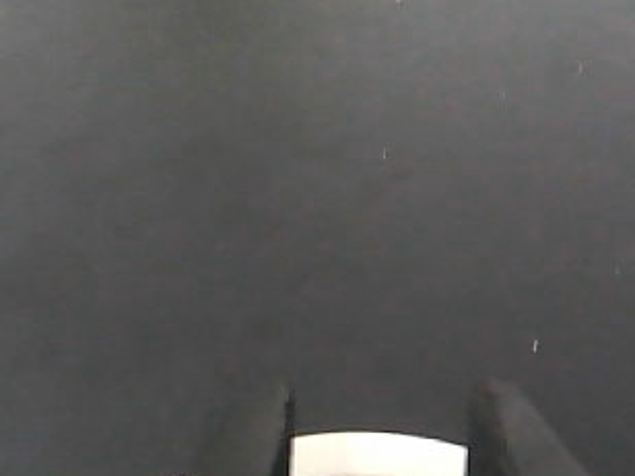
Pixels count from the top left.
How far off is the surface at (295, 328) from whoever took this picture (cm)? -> The surface at (295, 328) sits about 31.9 cm away.
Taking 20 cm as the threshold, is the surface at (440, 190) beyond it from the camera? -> Yes
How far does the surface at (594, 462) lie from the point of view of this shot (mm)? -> About 279 mm from the camera.
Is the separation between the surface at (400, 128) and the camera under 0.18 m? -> No
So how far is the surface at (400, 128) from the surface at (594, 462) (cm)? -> 18.5 cm
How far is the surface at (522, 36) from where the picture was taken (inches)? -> It's about 19.8 in away.
